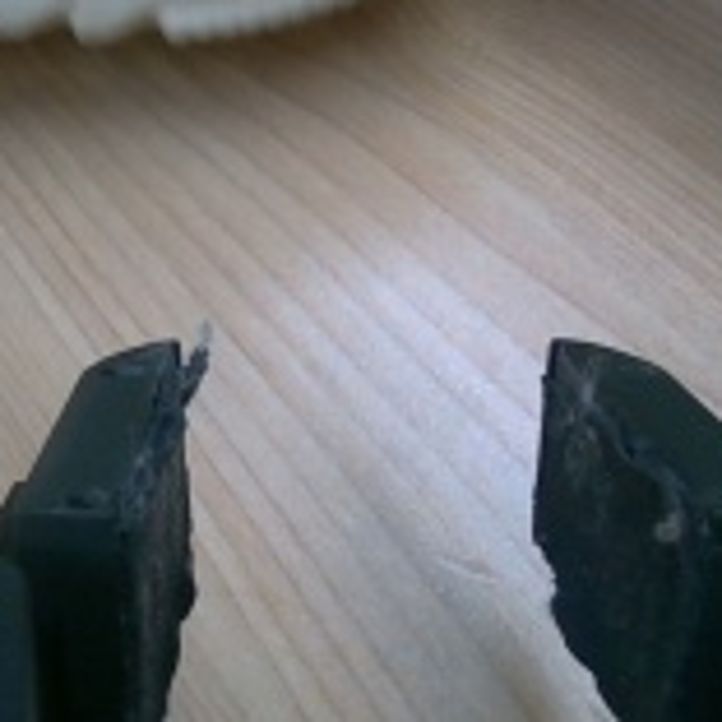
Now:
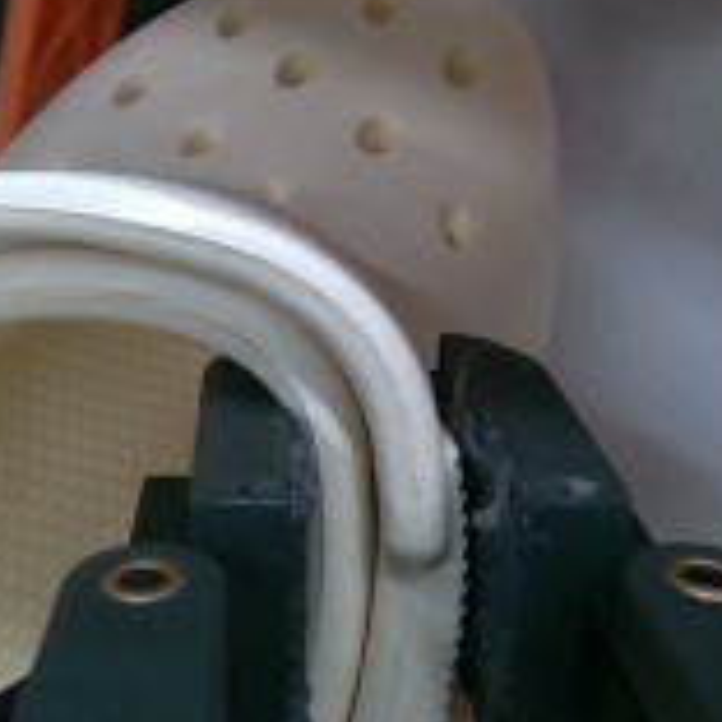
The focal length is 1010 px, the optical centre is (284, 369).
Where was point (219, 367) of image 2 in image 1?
moved
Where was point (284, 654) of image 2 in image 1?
on the gripper
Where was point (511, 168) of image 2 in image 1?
out of view
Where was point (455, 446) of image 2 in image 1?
on the gripper
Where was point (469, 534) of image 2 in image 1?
on the gripper
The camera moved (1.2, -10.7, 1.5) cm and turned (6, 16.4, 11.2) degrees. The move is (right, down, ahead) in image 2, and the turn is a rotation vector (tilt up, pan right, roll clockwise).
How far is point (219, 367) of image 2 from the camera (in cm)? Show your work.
In image 1: it moved, so can't triangulate
Depth by eye ≈ 10.0 cm
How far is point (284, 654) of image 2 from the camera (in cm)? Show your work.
In image 1: it moves with the camera, so can't triangulate
Depth by eye ≈ 7.8 cm
